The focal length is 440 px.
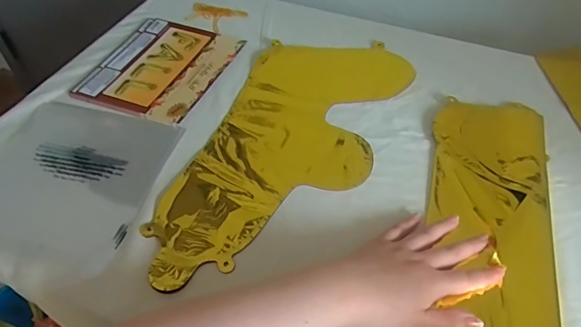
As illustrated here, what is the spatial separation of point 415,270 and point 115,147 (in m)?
0.372

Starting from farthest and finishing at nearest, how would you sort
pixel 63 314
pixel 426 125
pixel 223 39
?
pixel 223 39
pixel 426 125
pixel 63 314

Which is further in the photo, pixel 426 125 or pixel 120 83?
pixel 120 83

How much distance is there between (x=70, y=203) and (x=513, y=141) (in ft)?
1.681

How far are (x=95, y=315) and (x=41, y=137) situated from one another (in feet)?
0.850

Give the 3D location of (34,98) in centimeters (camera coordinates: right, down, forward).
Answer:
(-34.3, -8.8, 58.8)

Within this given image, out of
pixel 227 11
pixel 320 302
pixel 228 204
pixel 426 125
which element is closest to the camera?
pixel 320 302

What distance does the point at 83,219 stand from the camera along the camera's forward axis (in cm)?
45.7

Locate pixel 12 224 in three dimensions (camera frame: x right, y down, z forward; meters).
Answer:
(-0.288, 0.064, 0.454)

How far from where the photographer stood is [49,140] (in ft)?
1.790

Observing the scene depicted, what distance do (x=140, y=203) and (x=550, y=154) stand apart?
1.537 feet

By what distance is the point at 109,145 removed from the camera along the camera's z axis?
21.06 inches

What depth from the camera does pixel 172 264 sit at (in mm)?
426

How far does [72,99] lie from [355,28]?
17.50 inches

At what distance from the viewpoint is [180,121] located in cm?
55.6

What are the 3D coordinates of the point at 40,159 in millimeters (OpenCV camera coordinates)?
(-301, -5, 526)

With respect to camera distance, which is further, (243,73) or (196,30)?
(196,30)

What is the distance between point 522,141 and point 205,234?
1.257 ft

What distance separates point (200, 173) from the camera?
0.502 m

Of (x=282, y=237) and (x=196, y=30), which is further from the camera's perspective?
(x=196, y=30)

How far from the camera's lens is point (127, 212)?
47.2 centimetres

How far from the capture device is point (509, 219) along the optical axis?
17.88 inches

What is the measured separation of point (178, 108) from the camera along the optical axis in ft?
1.873
